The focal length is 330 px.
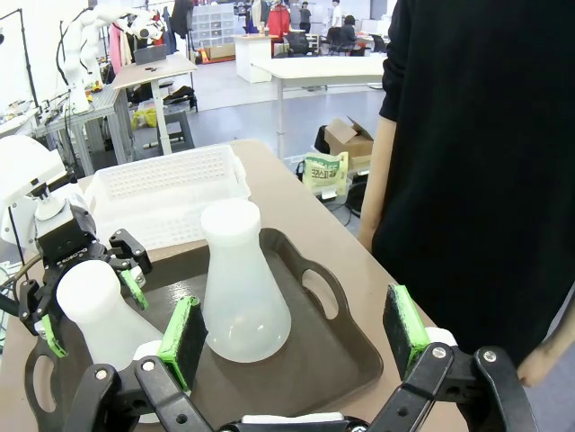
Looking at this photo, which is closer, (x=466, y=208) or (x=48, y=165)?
(x=48, y=165)

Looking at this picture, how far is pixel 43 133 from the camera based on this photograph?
1.701m

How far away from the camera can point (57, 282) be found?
0.868 feet

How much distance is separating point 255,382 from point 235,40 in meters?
6.184

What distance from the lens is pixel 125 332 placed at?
23.9 centimetres

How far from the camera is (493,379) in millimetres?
71

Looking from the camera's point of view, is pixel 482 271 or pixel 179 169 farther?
pixel 179 169

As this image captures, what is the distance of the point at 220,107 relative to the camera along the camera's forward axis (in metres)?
3.994

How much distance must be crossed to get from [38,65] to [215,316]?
2671mm

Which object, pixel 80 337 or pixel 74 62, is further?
pixel 74 62

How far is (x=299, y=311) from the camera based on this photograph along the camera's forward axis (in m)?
0.401

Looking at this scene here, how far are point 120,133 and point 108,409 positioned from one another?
94.94 inches

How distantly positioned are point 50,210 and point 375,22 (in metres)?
7.190

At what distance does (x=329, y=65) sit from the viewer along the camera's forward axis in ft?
6.406

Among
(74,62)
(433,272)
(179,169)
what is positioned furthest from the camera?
(74,62)

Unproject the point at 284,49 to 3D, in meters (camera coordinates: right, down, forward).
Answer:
(-0.070, -3.200, 5.391)

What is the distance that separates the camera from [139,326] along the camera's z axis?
25.8 centimetres

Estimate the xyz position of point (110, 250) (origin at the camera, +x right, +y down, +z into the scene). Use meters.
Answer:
(-0.189, 0.027, 0.313)

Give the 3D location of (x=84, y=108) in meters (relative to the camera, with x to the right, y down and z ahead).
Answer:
(-1.369, -0.780, 1.788)

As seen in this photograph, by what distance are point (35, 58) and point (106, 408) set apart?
2795 mm

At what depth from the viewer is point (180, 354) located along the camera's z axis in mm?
101

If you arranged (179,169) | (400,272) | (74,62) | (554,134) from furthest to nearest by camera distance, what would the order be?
(74,62) → (179,169) → (400,272) → (554,134)

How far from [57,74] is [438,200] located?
2783 mm
